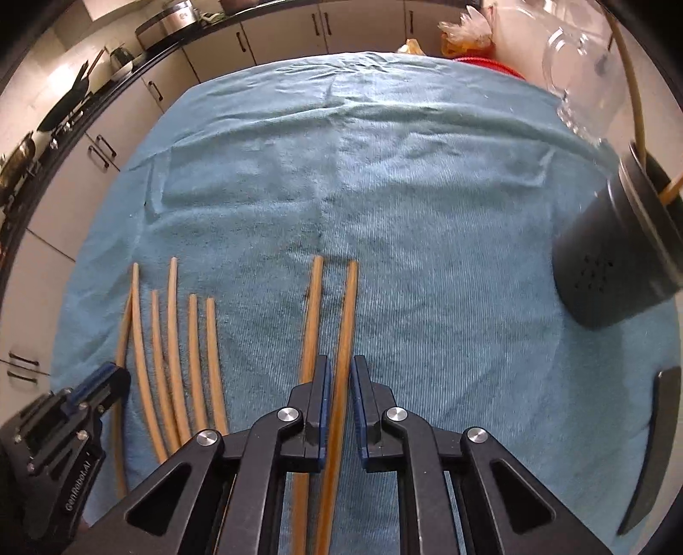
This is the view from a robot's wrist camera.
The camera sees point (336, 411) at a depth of 11.9cm.
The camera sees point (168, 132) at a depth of 24.5cm.
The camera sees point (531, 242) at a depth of 13.8cm.
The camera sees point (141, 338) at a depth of 14.5cm.
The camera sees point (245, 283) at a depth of 15.1cm.
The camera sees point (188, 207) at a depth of 18.1cm.
